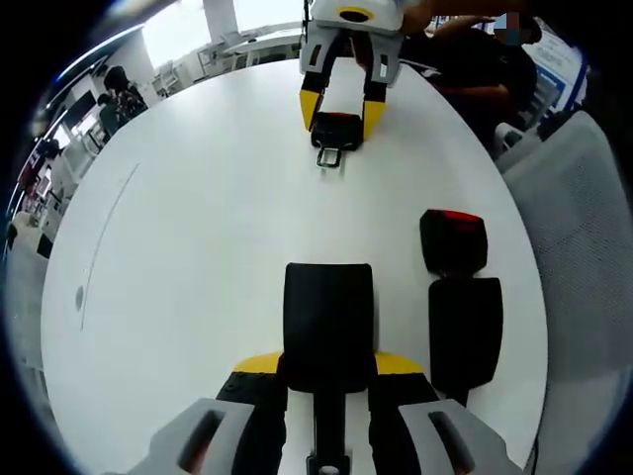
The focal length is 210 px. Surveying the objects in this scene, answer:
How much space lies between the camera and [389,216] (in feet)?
0.542

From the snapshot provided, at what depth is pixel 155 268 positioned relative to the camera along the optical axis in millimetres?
153

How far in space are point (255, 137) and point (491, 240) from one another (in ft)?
0.923

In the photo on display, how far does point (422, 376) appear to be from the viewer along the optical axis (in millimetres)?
71

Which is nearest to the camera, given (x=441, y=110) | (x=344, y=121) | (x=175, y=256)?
(x=175, y=256)

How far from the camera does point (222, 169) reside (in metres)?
0.197

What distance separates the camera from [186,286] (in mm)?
146

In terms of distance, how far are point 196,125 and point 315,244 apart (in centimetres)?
31.3

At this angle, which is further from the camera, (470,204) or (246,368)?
(470,204)

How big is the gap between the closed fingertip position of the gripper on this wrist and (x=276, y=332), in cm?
4.1

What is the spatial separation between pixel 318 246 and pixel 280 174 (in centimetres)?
8.6

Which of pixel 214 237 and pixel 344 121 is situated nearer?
pixel 214 237

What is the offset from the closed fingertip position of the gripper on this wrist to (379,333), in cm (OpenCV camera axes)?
(3.1, -0.5, 1.4)

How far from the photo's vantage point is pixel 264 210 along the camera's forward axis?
0.171m

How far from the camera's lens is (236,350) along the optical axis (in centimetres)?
12.7

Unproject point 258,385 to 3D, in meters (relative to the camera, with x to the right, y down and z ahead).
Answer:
(-0.027, 0.053, 0.069)

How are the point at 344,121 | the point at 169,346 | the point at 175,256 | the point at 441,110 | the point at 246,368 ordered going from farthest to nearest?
the point at 441,110
the point at 344,121
the point at 175,256
the point at 169,346
the point at 246,368

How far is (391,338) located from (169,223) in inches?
9.02

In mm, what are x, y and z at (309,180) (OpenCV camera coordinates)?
(-16, -66, 182)

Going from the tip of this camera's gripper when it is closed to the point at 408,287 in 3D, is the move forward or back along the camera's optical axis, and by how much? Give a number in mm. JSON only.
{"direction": "forward", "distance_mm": 26}

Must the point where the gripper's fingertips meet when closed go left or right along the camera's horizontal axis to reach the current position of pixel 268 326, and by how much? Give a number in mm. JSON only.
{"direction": "left", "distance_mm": 43}

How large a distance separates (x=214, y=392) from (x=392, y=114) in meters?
0.361

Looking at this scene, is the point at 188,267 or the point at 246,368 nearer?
the point at 246,368

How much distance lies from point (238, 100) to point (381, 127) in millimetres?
260

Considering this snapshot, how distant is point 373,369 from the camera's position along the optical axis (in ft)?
0.275

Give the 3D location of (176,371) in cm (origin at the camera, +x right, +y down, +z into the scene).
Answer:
(-12.1, 9.5, 11.7)

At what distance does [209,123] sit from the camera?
0.820 ft
